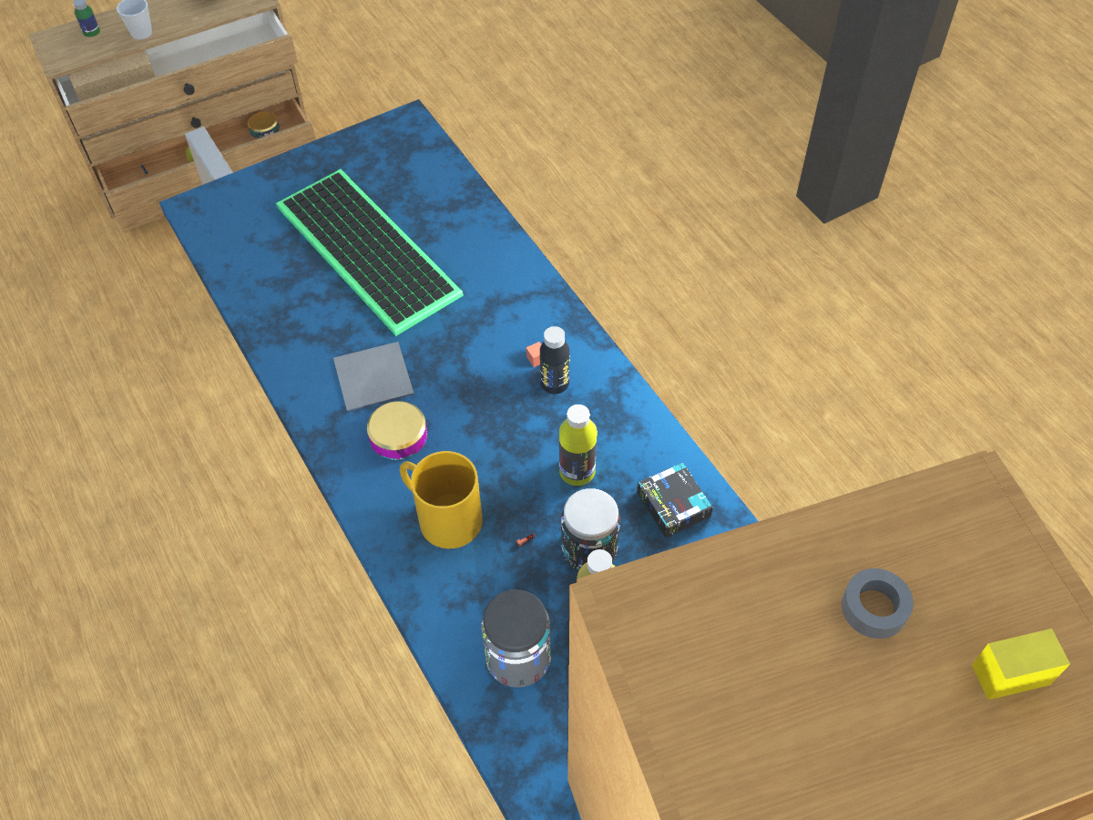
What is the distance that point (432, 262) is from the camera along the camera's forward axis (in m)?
1.858

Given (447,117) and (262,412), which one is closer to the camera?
(262,412)

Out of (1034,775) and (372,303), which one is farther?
(372,303)

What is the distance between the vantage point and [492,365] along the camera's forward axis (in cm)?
175.6

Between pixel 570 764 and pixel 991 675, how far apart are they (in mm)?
579

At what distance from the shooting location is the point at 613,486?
5.355 feet

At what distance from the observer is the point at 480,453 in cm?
166.6

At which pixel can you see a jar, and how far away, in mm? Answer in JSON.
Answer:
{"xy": [516, 638], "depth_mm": 1370}

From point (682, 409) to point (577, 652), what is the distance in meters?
1.871

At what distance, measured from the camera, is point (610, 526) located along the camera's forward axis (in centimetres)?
147.7

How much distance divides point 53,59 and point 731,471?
1.971m

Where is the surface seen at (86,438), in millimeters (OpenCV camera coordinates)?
(-1131, 71, 2819)

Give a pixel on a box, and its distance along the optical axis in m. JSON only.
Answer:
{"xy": [674, 499], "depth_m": 1.586}

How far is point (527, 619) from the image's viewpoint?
138.4cm

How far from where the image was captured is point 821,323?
2.995m

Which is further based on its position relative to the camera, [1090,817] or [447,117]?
[447,117]

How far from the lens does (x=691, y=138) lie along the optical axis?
3397 mm

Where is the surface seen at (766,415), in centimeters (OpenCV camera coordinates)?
(54.4, 1.2, 283.4)

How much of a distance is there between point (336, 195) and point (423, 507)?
2.259ft
